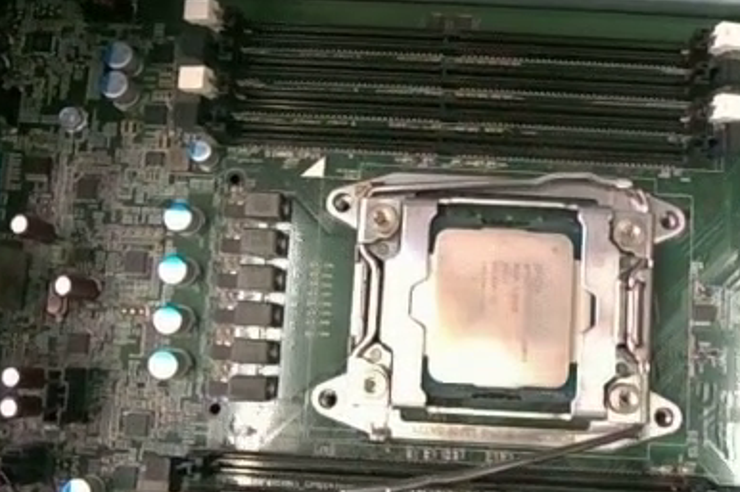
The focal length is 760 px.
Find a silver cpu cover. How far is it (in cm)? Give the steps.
Position in the image: (501, 318)
Endpoints: (354, 304), (649, 313)
Span in the image = sqrt((649 - 354)**2 + (313 - 304)**2) = 295 px
Actual span ~ 8.2 cm
Distance from the camera = focal length * actual span / span in the image = 760 * 8.2 / 295 = 21.1 cm
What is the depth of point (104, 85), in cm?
21.6
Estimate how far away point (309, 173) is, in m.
0.221
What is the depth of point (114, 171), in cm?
22.1
